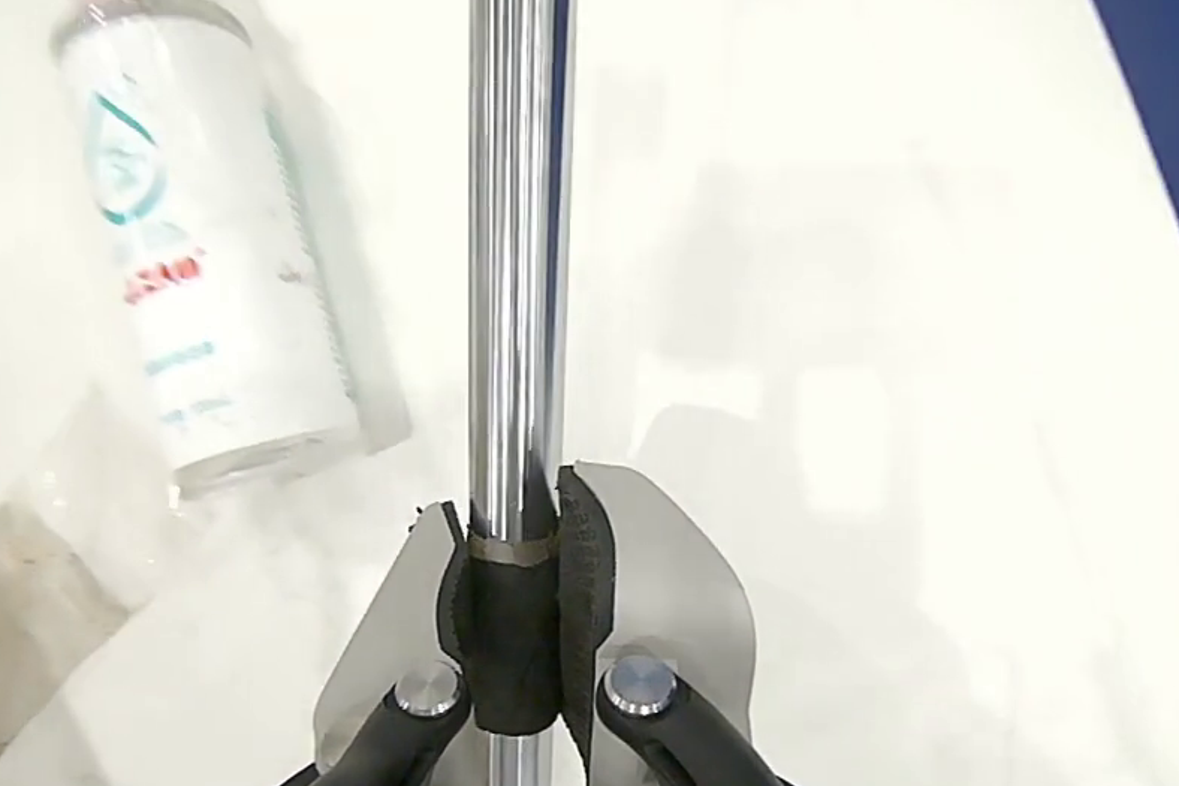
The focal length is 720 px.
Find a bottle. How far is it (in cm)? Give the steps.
Position in the image: (193, 186)
Endpoints: (90, 186), (275, 132)
Span in pixels = sqrt((275 - 90)^2 + (186 - 132)^2) = 193 px
Real span: about 3.7 cm
Distance = focal length * real span / span in pixels = 720 * 3.7 / 193 = 13.8 cm
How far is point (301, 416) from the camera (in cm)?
13.6
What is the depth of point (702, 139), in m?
0.150
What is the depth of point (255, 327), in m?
0.134
